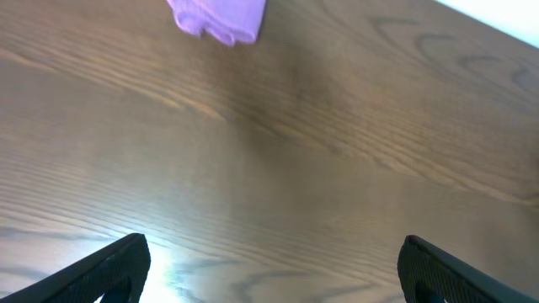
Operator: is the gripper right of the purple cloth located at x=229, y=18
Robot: Yes
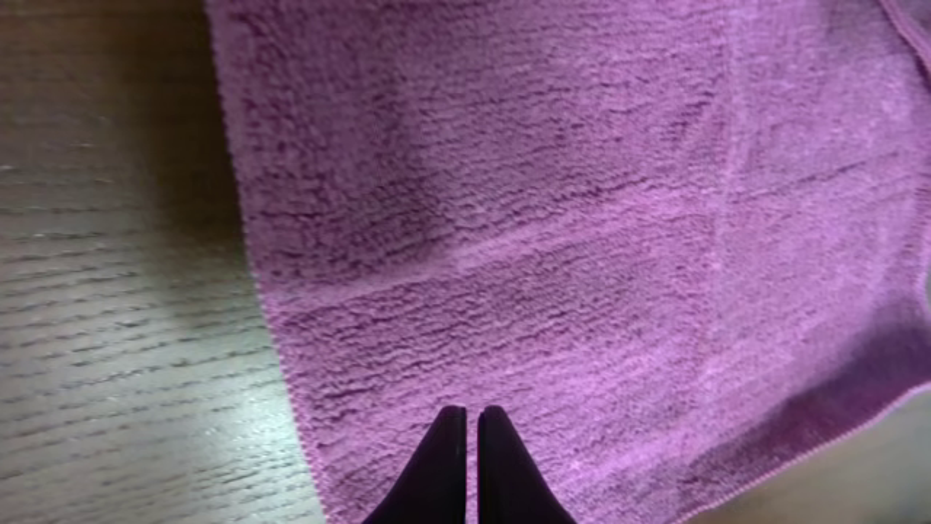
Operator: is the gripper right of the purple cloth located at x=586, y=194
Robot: No
